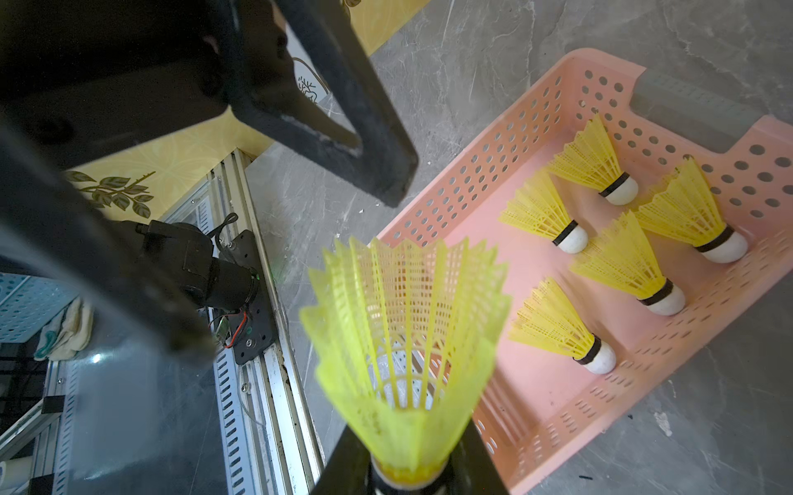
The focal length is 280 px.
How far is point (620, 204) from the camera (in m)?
0.273
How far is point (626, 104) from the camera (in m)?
0.243
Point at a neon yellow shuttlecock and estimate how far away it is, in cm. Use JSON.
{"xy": [381, 301], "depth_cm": 8.3}
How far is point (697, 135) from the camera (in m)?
0.216
